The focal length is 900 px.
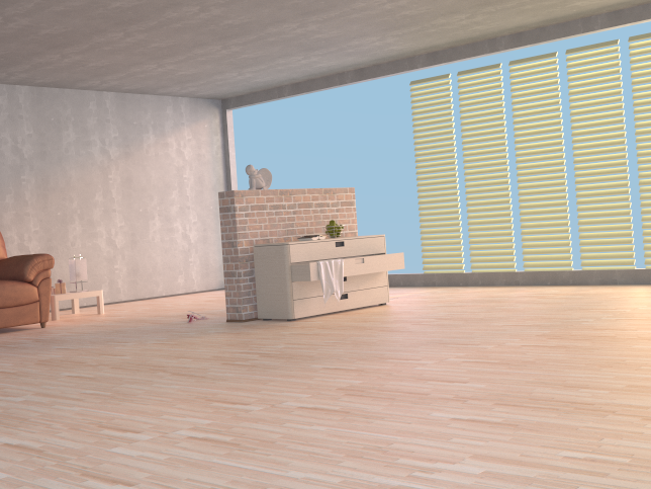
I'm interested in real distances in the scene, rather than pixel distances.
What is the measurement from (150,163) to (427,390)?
788 cm

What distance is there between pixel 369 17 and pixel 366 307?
2479 millimetres

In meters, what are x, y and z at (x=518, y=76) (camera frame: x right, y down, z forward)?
(1.89, -1.65, 8.63)

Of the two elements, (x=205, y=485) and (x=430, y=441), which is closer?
(x=205, y=485)

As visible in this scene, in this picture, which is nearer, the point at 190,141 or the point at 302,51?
the point at 302,51

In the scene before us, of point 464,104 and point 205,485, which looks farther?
point 464,104

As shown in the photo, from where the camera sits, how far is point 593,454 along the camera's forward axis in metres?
2.57

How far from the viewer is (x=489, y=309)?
22.2ft

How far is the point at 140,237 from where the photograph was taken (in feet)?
35.8

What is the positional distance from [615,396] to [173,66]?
698 centimetres

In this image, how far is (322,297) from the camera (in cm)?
726

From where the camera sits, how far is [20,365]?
5645 millimetres

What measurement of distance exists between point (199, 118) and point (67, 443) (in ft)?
28.2

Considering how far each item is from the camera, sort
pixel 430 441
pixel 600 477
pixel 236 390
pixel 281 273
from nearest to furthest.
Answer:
1. pixel 600 477
2. pixel 430 441
3. pixel 236 390
4. pixel 281 273

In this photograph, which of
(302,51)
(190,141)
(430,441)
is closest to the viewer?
(430,441)

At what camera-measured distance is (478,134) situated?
9.02 m

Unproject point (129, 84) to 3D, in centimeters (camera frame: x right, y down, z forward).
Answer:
(-220, -180, 1025)

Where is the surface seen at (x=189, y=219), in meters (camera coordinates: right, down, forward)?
(-1.70, -0.32, 11.42)

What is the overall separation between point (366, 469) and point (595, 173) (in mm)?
6118

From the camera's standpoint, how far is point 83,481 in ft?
9.14

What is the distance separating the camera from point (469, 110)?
29.8ft

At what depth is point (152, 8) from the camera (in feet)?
22.7

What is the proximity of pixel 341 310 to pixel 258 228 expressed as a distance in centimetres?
95
